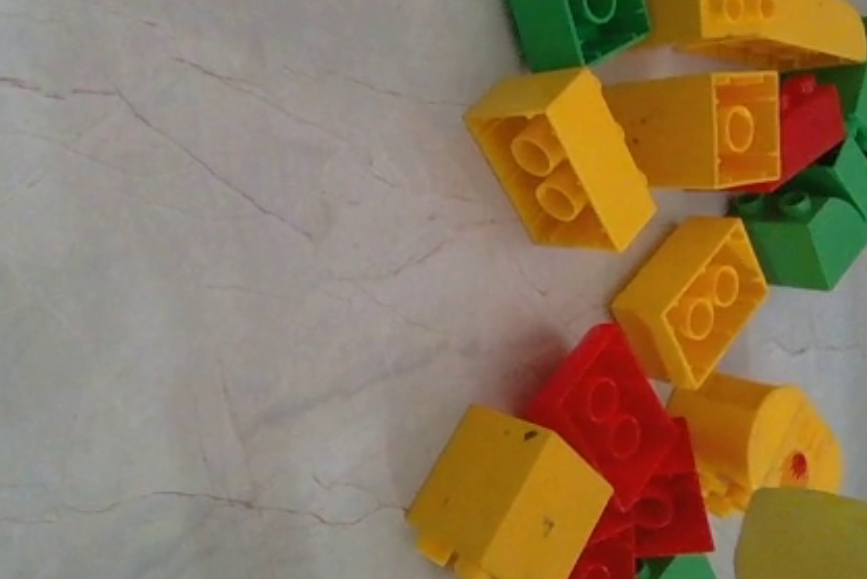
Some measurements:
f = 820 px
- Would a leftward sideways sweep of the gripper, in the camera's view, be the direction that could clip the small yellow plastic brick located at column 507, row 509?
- no
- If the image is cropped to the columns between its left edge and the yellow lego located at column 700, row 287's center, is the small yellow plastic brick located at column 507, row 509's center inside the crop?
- yes
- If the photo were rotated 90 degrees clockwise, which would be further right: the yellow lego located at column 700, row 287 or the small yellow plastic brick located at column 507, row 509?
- the yellow lego
